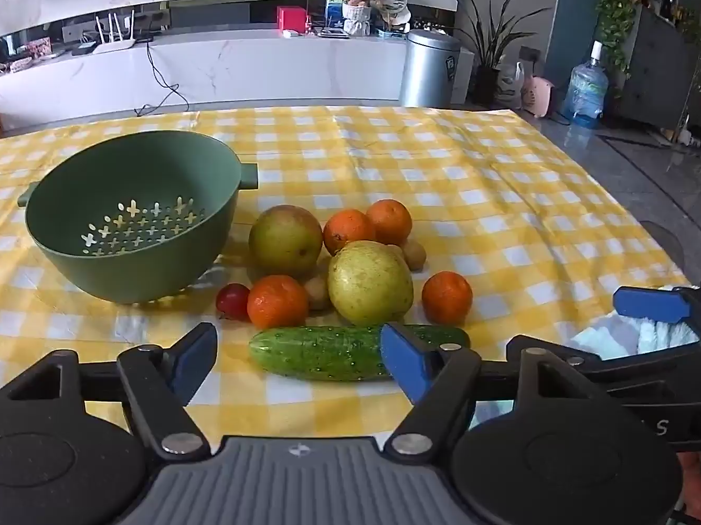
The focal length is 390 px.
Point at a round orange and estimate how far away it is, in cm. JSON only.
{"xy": [277, 302], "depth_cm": 27.9}
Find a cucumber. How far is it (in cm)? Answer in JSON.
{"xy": [315, 353], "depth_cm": 25.2}
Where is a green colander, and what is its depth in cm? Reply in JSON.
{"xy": [131, 219], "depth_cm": 40.2}
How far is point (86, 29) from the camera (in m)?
1.603
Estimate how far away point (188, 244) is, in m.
0.271
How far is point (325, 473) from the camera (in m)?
0.054
